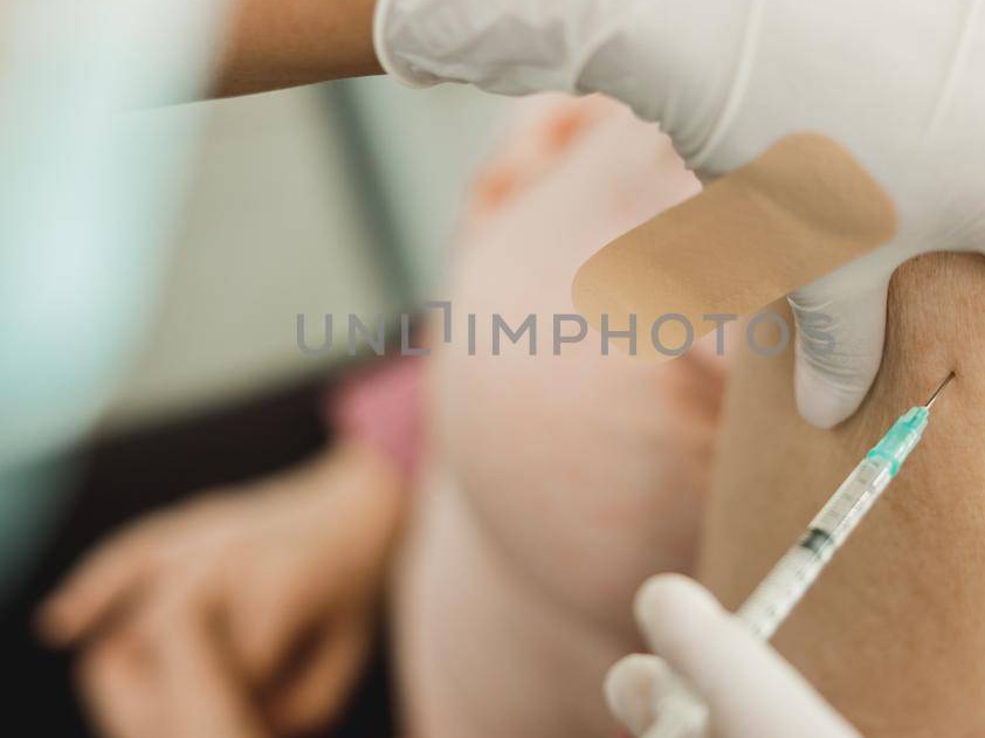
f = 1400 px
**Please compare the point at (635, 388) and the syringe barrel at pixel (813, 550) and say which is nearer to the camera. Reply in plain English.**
Of the point at (635, 388) and the syringe barrel at pixel (813, 550), the shallower in depth is the syringe barrel at pixel (813, 550).

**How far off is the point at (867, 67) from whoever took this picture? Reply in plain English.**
The distance between the lens and the point at (867, 67) is 286 mm.

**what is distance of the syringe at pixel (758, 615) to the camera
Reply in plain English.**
Measured from the camera, the syringe at pixel (758, 615) is 295 mm away.

